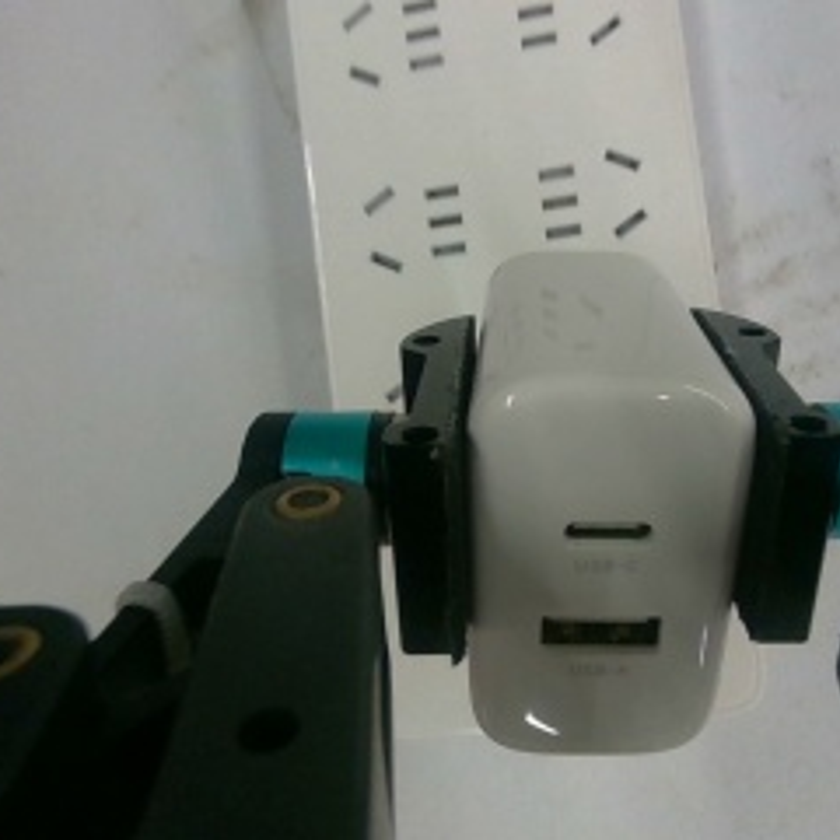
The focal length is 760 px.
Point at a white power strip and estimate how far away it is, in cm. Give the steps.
Position in the image: (498, 131)
Edges: (314, 208), (699, 161)
Apparent size = sqrt((699 - 314)^2 + (208 - 161)^2) = 388 px
Physical size: about 8.5 cm
Distance = focal length * physical size / apparent size = 760 * 8.5 / 388 = 16.6 cm
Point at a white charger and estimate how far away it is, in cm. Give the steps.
Position in the image: (610, 414)
Edges: (474, 502), (743, 502)
Apparent size = 743 - 474 = 269 px
Physical size: about 3.1 cm
Distance = focal length * physical size / apparent size = 760 * 3.1 / 269 = 8.8 cm
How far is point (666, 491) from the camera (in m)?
0.085
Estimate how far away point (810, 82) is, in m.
0.184
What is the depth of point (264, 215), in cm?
20.4
